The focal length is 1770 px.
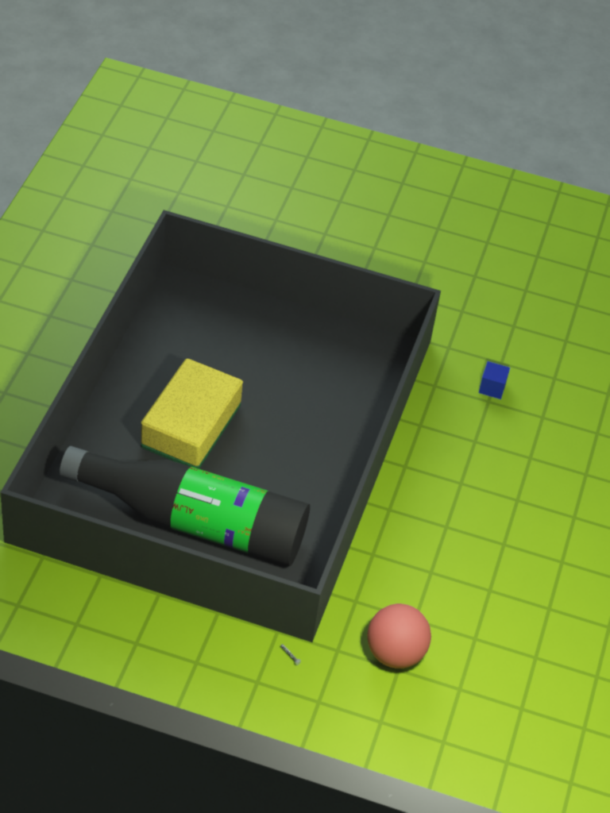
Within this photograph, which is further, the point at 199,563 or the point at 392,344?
the point at 392,344

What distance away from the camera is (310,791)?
3.562ft

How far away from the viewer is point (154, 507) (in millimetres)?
1612

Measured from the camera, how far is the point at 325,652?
62.12 inches

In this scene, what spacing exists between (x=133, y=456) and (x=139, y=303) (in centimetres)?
19.8

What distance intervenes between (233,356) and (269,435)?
0.11 metres

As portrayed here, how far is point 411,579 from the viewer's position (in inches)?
64.51

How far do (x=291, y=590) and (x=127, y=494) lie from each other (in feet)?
0.63

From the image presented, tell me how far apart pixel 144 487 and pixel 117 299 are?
224mm

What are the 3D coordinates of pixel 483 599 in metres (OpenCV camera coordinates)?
(0.165, 0.178, 1.631)

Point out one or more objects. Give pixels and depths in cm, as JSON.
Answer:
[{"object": "sponge", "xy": [191, 414], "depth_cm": 169.3}, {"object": "bottle", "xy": [198, 502], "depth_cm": 160.3}]

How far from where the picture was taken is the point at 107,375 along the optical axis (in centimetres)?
176.7

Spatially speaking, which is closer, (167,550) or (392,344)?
(167,550)

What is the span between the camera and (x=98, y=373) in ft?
5.75

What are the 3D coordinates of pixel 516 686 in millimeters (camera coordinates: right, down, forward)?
(188, 249, 1572)

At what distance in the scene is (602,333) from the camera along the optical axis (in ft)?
6.13

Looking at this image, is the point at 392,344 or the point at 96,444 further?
the point at 392,344

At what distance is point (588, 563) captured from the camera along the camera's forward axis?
166.8cm
